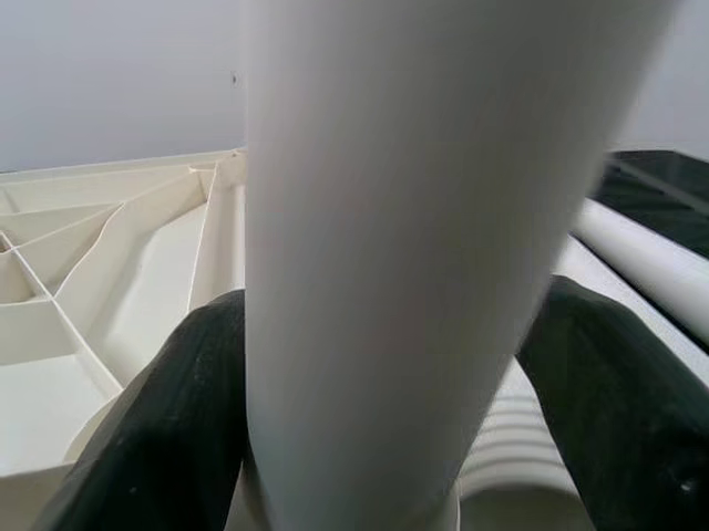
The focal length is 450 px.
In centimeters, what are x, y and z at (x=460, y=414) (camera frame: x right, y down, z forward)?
(1.5, 2.1, 6.1)

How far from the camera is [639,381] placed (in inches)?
2.37

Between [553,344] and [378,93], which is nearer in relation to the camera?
[378,93]

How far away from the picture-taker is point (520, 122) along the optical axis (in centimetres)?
5.1

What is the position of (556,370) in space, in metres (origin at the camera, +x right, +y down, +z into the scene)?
(0.033, 0.018, 0.071)

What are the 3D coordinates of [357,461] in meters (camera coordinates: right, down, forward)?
(0.000, 0.028, 0.061)

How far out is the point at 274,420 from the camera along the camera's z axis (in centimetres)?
6.3

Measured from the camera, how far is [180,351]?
0.064 meters

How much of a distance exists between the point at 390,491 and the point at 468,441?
1.4 centimetres

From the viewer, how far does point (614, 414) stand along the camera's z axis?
61 millimetres

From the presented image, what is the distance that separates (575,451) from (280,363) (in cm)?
5.1

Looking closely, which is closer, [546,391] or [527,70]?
[527,70]

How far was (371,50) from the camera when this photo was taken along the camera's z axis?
4.9cm

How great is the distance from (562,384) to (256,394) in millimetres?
48

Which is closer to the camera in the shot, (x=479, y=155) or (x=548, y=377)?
(x=479, y=155)

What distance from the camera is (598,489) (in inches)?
2.60

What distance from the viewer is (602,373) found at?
0.207 feet

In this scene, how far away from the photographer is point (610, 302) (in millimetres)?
74

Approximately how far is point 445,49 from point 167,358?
5.5 centimetres

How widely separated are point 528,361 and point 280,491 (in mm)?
47
